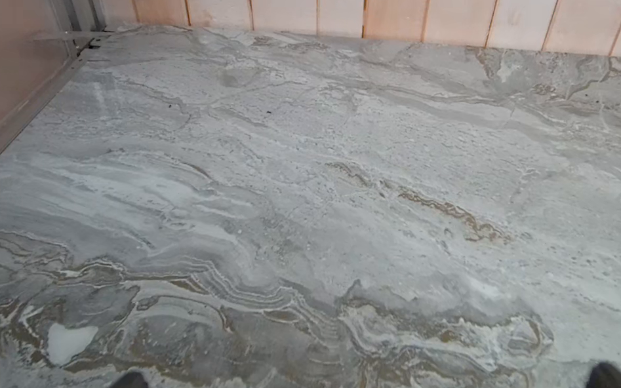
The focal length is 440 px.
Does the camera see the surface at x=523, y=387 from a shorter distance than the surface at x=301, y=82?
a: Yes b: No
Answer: a
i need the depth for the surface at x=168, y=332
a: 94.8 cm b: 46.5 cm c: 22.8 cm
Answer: c
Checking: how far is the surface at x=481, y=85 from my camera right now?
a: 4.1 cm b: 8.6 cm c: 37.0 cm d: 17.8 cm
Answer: c
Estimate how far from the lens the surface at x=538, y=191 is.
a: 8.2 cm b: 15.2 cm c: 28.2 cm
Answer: c
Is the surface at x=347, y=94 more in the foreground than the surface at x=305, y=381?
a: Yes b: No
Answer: b
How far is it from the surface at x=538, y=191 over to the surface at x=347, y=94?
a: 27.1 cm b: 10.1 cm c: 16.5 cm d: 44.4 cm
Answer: c
